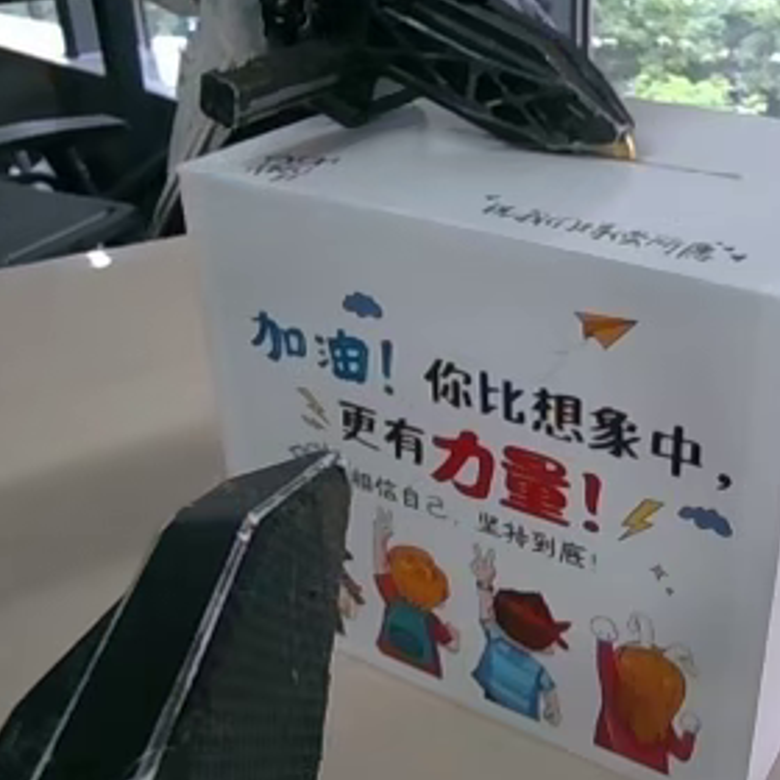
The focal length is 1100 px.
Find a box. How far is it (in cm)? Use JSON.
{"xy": [605, 388], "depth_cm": 24.7}
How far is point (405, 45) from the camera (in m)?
0.300
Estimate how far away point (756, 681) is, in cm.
25.5
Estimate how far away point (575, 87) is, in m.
0.289
